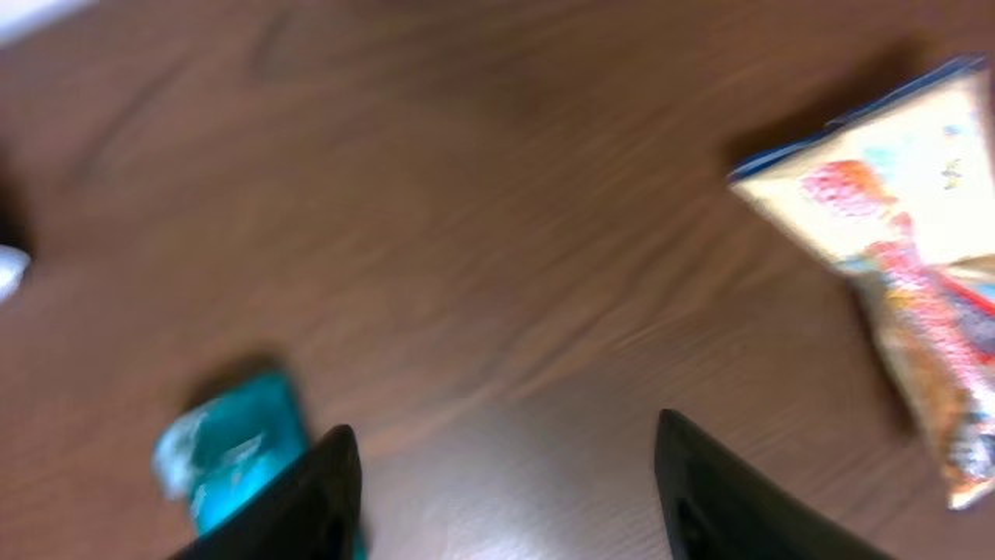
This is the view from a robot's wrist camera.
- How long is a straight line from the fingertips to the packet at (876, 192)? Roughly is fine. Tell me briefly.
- The straight-line distance between the gripper tips and the packet at (876, 192) is 12 inches.
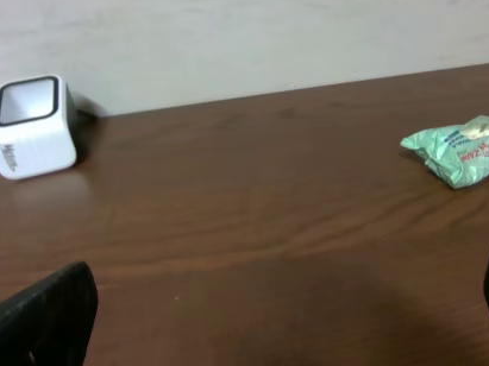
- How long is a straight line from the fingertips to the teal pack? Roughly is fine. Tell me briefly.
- The straight-line distance between the gripper tips and the teal pack is 14 inches.
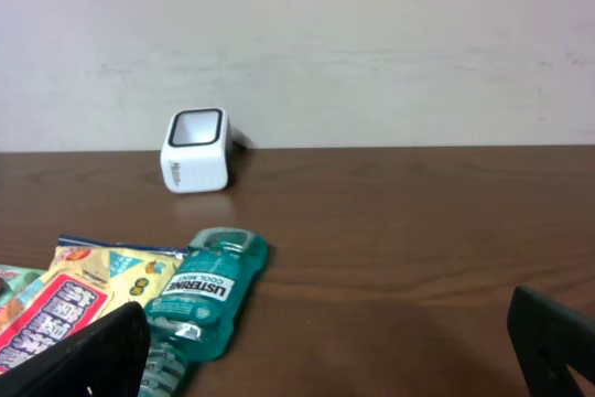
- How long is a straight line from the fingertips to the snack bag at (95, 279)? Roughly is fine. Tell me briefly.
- The straight-line distance between the gripper tips and the snack bag at (95, 279) is 11 inches.
